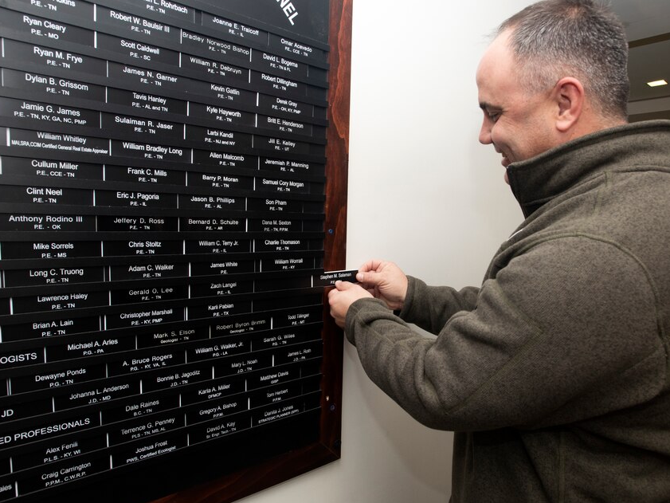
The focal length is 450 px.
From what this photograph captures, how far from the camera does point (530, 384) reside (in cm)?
68

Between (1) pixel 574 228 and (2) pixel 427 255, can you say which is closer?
(1) pixel 574 228

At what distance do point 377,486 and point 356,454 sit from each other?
0.14m

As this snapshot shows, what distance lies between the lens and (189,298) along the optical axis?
814mm

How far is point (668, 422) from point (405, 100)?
887mm

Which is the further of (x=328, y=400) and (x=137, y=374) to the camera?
(x=328, y=400)

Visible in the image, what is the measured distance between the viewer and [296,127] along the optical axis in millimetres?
955

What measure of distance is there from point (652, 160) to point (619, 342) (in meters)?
0.33

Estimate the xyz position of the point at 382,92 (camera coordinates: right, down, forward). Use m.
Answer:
(0.12, -0.41, 1.14)

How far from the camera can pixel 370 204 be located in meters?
1.16

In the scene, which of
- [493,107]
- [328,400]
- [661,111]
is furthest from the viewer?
[661,111]

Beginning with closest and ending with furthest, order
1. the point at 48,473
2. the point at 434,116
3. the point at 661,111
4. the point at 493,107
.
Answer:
the point at 48,473 → the point at 493,107 → the point at 434,116 → the point at 661,111

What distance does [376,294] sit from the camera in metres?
1.15

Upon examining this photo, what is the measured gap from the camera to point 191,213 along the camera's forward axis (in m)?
0.80

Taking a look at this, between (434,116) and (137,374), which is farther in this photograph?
(434,116)

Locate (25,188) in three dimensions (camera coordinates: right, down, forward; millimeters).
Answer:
(-456, -93, 634)

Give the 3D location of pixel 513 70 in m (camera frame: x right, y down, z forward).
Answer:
(0.34, -0.34, 0.86)

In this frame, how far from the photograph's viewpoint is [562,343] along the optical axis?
0.67 metres

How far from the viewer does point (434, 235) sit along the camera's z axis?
1362mm

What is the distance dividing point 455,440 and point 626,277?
574 millimetres

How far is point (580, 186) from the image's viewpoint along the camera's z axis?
80cm

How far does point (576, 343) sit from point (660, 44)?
3.36 m

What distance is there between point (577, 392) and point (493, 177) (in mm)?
1018
